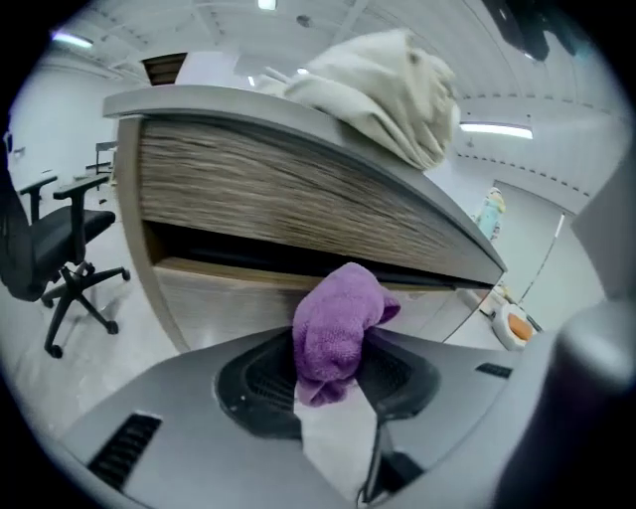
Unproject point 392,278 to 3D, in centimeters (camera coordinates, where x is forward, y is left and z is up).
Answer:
(13.4, -6.7, -2.3)

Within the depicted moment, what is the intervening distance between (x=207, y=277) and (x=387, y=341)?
0.11 meters

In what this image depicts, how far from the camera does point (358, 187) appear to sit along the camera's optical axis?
0.287 feet

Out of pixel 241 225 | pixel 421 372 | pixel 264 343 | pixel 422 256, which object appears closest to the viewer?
pixel 421 372

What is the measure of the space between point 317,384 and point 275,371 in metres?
0.03

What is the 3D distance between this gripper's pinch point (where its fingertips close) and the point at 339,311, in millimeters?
43

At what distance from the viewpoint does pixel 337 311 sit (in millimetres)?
75

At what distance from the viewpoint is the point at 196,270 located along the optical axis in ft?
0.26

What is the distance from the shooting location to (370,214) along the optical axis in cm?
8.8

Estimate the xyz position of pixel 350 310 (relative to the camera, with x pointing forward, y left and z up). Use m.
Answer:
(0.075, -0.015, -0.030)

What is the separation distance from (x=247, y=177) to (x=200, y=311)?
0.10 meters

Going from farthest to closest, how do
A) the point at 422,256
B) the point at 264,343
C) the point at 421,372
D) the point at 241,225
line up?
the point at 422,256 > the point at 241,225 > the point at 264,343 > the point at 421,372

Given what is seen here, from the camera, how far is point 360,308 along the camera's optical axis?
7.8cm

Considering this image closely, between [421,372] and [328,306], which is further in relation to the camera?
[328,306]

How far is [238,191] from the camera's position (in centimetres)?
6.6

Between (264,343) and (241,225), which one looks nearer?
(264,343)

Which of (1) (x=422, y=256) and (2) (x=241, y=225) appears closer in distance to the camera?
(2) (x=241, y=225)

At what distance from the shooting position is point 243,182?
0.07 meters

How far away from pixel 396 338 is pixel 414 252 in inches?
3.02

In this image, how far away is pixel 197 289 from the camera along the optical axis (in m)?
0.08

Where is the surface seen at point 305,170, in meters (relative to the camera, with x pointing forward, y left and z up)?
(0.064, 0.007, 0.039)

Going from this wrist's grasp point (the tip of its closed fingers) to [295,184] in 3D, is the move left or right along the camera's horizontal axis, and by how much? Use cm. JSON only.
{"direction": "left", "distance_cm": 2.0}

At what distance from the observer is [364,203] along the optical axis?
83 millimetres

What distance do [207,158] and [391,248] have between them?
128 mm

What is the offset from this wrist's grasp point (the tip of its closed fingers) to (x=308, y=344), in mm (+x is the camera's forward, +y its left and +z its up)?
(-37, 15, 6)

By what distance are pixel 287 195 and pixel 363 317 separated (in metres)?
0.07
